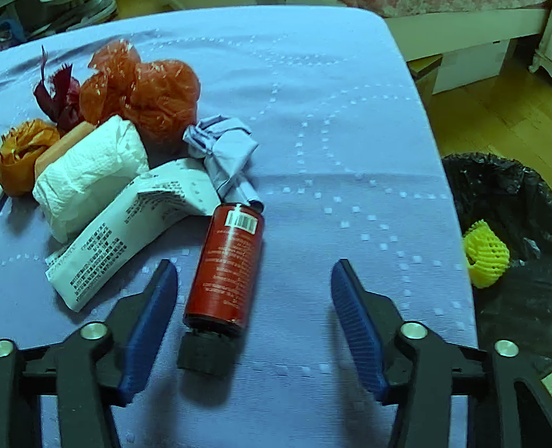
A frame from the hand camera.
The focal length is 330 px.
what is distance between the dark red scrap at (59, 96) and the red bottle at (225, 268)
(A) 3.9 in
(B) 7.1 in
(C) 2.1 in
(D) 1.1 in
(B) 7.1 in
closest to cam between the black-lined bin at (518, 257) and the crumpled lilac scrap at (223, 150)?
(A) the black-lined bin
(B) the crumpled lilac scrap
(B) the crumpled lilac scrap
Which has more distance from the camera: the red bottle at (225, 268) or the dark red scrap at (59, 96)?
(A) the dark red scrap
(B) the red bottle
(A) the dark red scrap
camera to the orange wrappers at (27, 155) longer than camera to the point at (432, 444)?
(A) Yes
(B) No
(A) Yes
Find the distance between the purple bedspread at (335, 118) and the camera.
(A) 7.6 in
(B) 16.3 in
(A) 7.6 in
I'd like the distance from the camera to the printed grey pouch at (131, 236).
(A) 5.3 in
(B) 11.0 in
(A) 5.3 in
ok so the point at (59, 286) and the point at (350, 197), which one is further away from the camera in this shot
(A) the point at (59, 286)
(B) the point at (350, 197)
(B) the point at (350, 197)
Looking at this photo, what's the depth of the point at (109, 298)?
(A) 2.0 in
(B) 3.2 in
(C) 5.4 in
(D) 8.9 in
(C) 5.4 in
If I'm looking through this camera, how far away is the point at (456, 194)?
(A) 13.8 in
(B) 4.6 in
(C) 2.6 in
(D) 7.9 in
(A) 13.8 in
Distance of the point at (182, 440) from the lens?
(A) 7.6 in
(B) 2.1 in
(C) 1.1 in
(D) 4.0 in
(D) 4.0 in
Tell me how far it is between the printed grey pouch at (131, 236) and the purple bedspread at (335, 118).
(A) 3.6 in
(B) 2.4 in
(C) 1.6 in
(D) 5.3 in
(D) 5.3 in
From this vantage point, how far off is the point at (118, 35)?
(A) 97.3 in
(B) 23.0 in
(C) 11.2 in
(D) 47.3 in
(C) 11.2 in
